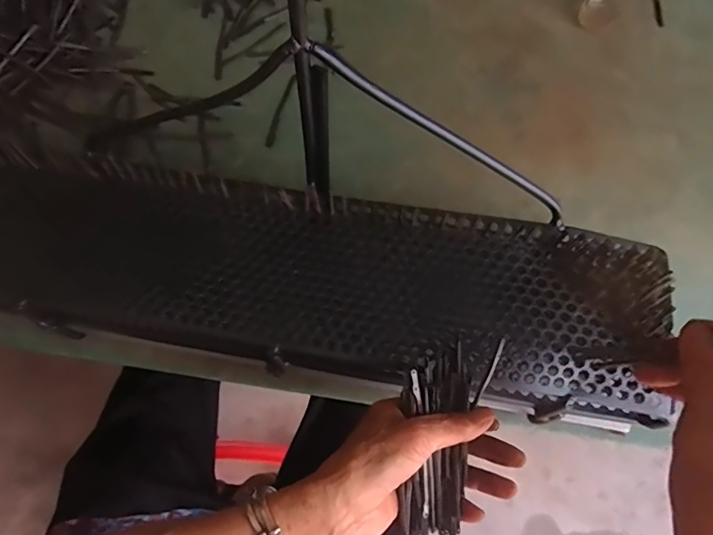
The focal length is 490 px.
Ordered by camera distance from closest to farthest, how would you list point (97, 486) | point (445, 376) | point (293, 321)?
point (445, 376), point (293, 321), point (97, 486)

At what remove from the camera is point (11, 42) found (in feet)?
1.878

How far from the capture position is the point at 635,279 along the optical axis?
38.5 cm

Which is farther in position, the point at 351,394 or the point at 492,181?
the point at 492,181

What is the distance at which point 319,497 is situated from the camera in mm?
287

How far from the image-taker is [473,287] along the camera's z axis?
39.9 cm

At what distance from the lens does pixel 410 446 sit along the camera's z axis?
307 mm

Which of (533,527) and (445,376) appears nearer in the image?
(445,376)

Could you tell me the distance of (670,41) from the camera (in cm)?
59.7

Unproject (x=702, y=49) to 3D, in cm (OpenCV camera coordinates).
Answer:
(39.9, -25.0, 59.5)

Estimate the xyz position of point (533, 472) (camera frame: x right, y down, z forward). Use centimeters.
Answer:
(37.4, 43.4, 103.8)

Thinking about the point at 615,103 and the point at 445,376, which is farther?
the point at 615,103

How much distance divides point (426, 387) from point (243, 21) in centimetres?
45.7

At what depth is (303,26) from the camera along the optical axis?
0.291 meters

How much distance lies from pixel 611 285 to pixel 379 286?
176 millimetres

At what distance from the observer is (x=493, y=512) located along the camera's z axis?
1.035 meters

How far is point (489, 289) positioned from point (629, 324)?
0.337ft

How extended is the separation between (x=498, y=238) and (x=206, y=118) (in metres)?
0.351

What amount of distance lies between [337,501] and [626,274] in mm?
275

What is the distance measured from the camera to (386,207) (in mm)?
422

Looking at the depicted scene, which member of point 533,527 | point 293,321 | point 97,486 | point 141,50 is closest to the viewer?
point 293,321

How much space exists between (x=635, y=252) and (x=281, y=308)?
287mm

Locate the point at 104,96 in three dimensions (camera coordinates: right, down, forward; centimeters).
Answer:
(-29.7, -20.1, 57.1)
